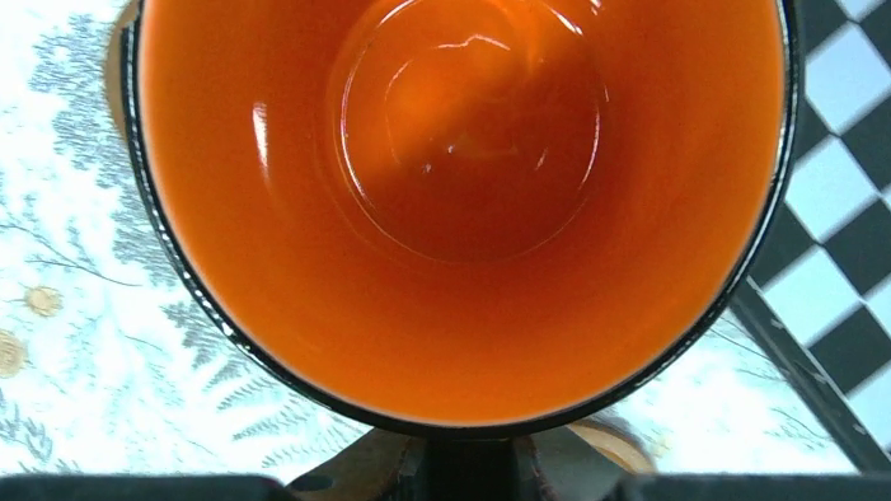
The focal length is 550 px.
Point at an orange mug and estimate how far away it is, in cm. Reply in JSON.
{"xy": [460, 183], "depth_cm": 14.6}
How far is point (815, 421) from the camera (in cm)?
29.6
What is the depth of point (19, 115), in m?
0.28
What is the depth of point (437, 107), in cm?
14.2
